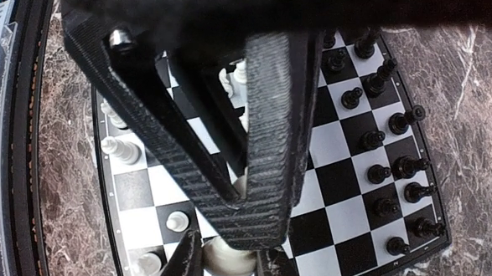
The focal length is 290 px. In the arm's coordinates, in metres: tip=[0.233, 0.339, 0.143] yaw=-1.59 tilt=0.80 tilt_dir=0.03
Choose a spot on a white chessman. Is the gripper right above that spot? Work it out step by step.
White chessman: pixel (229, 263)
Going straight down, the gripper lands at: (229, 242)
Error right in the picture: about 0.001 m
Error up in the picture: about -0.005 m
Picture right, in the arm's axes = (cos(yaw), sin(yaw)) = (cos(-1.59), sin(-1.59)) = (-0.019, -1.000)
Picture up, in the arm's axes = (-sin(yaw), cos(yaw)) = (1.000, -0.019)
Move = error right * picture right + error up * picture up = 0.001 * (-0.019, -1.000) + (-0.005) * (1.000, -0.019) = (-0.005, -0.001) m
New position = tip + move = (0.233, 0.339) + (-0.005, -0.001) = (0.228, 0.338) m
Distance to move = sqrt((-0.005)^2 + (-0.001)^2) = 0.005 m
Lined up (within 0.02 m)? 0.005 < 0.02, so yes
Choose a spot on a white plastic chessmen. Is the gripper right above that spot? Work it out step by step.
White plastic chessmen: pixel (178, 221)
Going straight down, the gripper lands at: (229, 242)
Error right in the picture: about -0.043 m
Error up in the picture: about -0.001 m
Picture right, in the arm's axes = (cos(yaw), sin(yaw)) = (cos(-1.59), sin(-1.59)) = (-0.019, -1.000)
Picture up, in the arm's axes = (-sin(yaw), cos(yaw)) = (1.000, -0.019)
Move = error right * picture right + error up * picture up = -0.043 * (-0.019, -1.000) + (-0.001) * (1.000, -0.019) = (0.000, 0.043) m
New position = tip + move = (0.233, 0.339) + (0.000, 0.043) = (0.233, 0.382) m
Distance to move = sqrt(0.000^2 + 0.043^2) = 0.043 m
Lined up (within 0.02 m)? 0.043 >= 0.02, so no
